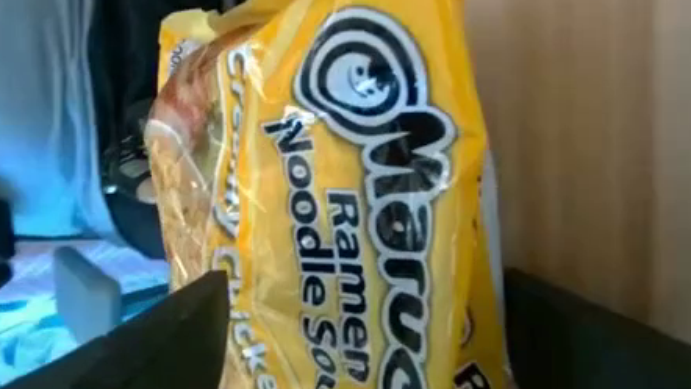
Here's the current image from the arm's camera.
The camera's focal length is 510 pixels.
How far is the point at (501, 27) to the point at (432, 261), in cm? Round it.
roughly 5 centimetres

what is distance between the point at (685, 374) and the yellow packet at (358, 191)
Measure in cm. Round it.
roughly 5 centimetres

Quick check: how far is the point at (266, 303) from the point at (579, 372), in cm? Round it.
roughly 5 centimetres

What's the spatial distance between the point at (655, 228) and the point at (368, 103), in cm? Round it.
roughly 5 centimetres

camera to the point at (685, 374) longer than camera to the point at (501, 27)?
no

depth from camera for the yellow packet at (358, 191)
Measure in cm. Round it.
roughly 8 centimetres

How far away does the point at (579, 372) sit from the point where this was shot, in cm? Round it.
roughly 8 centimetres

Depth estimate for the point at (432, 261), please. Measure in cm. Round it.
roughly 7 centimetres

